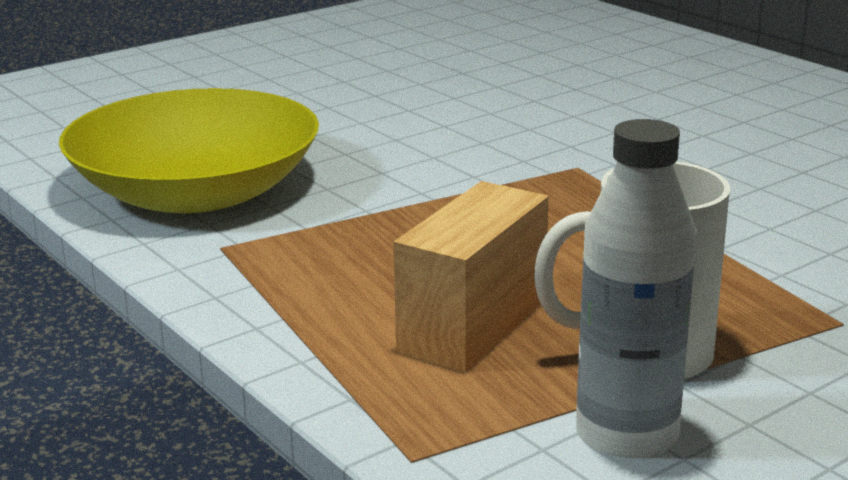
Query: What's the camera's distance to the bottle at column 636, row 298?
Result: 60.6 centimetres
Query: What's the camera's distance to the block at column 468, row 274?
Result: 69.4 centimetres
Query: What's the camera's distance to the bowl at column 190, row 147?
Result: 100.5 centimetres
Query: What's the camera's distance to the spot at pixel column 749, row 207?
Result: 91.7 centimetres
